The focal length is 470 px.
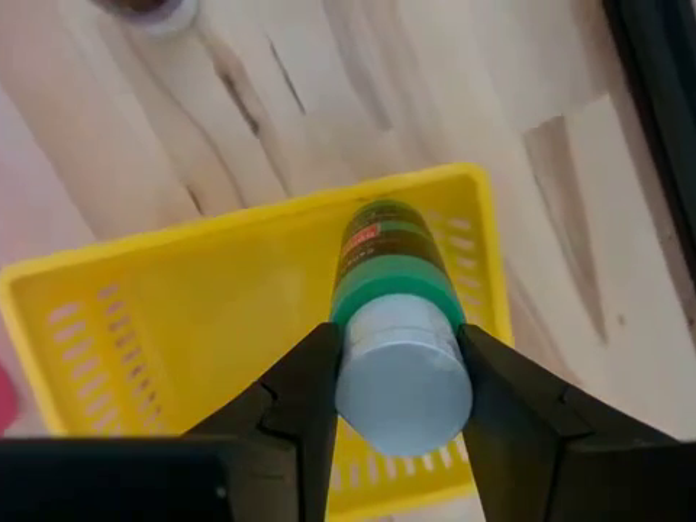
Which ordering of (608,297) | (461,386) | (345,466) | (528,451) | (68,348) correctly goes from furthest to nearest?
(608,297), (345,466), (68,348), (461,386), (528,451)

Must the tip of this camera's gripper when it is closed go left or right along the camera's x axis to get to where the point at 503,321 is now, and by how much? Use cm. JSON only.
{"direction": "right", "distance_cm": 4.0}

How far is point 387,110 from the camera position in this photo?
7.60 inches

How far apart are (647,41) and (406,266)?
0.496 ft

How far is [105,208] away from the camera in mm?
196

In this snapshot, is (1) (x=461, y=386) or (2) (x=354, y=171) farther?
(2) (x=354, y=171)

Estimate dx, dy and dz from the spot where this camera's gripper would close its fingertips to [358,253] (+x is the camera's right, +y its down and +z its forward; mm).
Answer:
(-9, -21, 19)

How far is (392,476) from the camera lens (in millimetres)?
179

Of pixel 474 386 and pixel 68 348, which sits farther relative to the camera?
pixel 68 348

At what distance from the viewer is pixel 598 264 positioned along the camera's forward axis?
0.211 m

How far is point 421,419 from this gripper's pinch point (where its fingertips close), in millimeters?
24

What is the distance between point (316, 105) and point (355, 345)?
12.9 centimetres

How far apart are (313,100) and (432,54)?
0.169ft

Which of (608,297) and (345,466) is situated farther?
(608,297)

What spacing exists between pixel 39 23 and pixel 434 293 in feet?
0.607

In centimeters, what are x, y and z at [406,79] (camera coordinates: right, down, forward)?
(2.4, -7.4, 19.1)

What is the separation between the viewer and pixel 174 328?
0.671ft

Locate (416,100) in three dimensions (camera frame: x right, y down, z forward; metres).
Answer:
(0.028, -0.066, 0.193)

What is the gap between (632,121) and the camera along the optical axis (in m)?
0.198

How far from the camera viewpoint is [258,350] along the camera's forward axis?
0.685 ft

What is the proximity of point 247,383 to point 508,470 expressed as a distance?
0.158 metres

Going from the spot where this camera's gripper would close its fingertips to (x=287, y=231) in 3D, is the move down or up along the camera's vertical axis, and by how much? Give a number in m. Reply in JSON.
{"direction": "up", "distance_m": 0.031}

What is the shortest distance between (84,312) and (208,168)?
7.3 centimetres

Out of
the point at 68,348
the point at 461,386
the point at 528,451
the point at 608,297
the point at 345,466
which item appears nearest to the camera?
the point at 528,451

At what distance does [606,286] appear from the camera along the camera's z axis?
21.3 cm

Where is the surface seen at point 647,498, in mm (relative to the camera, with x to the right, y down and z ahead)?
(28, 22, 43)

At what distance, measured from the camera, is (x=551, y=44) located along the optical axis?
0.190 m
